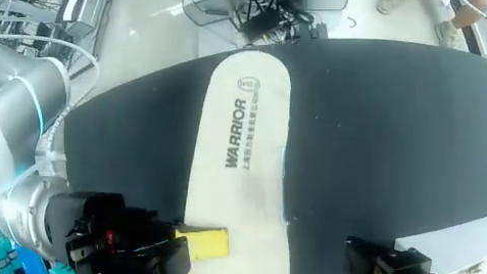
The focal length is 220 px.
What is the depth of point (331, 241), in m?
0.349
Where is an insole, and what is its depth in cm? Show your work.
Pixel: (244, 171)
Edges: (187, 196), (283, 197)
Apparent span = sqrt((283 - 187)^2 + (197 - 196)^2) = 96 px
Actual span: about 7.1 cm
Depth = focal length * actual span / apparent span = 220 * 7.1 / 96 = 16.3 cm
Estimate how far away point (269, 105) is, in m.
0.157
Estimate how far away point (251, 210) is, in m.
0.153
